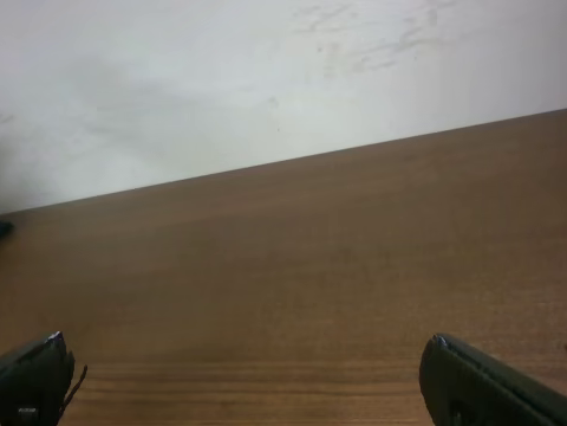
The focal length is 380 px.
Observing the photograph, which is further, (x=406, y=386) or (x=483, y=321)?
(x=483, y=321)

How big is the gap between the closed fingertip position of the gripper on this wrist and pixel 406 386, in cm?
20.8

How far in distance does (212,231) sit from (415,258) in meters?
0.244

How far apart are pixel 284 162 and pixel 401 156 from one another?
17.7 centimetres

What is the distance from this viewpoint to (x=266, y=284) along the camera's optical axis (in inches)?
14.87

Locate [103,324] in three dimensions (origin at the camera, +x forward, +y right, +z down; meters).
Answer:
(0.374, -0.184, 0.114)

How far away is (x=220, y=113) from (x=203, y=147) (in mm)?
66

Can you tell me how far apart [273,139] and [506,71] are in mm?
335

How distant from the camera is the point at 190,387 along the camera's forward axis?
0.292 metres

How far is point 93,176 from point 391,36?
53.3cm

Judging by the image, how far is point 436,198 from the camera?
447 millimetres

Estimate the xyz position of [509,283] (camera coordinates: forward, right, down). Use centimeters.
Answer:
(32.3, 17.9, 5.6)

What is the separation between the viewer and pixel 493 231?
0.381 meters

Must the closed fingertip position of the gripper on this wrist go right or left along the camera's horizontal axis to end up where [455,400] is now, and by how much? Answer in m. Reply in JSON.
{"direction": "right", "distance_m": 0.046}

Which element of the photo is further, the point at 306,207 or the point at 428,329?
the point at 306,207

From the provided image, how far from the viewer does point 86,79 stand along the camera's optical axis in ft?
1.880

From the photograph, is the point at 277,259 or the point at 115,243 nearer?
the point at 277,259

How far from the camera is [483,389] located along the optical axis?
3.00 inches

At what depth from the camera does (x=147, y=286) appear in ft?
1.358

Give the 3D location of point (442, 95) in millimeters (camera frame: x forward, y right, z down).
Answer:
(572, 226, -169)

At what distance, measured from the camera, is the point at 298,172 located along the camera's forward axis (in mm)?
581

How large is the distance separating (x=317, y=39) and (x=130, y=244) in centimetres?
38.2

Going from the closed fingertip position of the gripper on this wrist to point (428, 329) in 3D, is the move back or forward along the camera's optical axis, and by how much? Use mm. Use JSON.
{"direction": "forward", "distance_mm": 205}

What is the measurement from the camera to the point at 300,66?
1.828 ft

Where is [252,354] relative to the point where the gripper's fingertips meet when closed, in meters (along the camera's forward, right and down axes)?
(0.214, -0.016, 0.079)

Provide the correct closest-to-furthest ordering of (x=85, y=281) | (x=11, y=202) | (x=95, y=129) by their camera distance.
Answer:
(x=85, y=281) → (x=95, y=129) → (x=11, y=202)

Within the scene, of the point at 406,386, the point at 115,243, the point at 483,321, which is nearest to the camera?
the point at 406,386
